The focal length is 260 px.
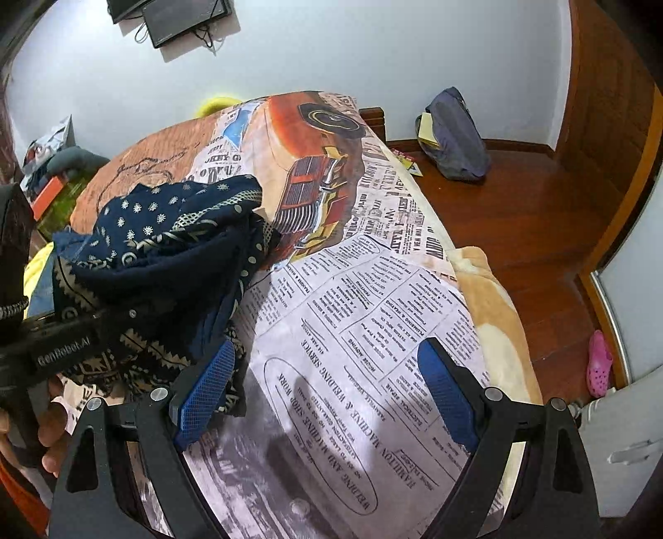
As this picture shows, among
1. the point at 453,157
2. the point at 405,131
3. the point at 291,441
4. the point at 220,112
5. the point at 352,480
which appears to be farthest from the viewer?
the point at 405,131

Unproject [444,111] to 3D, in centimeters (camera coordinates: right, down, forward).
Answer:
(58.1, -78.8, 94.3)

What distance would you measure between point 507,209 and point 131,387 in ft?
4.437

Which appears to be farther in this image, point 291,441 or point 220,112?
point 220,112

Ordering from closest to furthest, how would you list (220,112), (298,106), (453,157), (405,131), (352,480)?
(352,480) → (298,106) → (220,112) → (453,157) → (405,131)

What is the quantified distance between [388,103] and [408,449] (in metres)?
1.421

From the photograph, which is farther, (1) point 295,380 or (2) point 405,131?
(2) point 405,131

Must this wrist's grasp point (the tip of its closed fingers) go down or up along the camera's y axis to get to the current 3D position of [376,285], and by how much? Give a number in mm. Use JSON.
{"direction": "up", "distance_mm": 28}

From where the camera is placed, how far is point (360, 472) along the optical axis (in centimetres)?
12.2

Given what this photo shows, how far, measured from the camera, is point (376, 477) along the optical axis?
117mm

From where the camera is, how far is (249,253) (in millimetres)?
234

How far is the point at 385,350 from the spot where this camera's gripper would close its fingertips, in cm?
6.2

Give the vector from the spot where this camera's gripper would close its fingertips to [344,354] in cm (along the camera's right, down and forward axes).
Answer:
(1.4, 1.9, 4.4)

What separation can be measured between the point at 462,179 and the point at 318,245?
1127 mm

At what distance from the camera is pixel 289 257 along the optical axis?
0.256 meters

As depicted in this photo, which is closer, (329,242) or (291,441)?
(291,441)

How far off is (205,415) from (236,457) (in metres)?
0.110

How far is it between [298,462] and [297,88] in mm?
1365

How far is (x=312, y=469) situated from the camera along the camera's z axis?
13.0cm

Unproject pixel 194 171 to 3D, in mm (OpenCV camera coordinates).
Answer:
(-225, -182, 379)

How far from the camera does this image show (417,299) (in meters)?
0.197

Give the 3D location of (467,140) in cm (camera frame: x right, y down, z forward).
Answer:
(69.8, -65.3, 96.8)

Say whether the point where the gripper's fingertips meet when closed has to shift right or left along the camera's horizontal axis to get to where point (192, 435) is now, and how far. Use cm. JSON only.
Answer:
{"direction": "left", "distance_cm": 4.2}

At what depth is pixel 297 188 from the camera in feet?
1.199

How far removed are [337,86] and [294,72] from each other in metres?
0.223

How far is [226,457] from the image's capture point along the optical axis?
5.63 inches

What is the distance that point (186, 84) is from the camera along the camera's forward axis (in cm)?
88.5
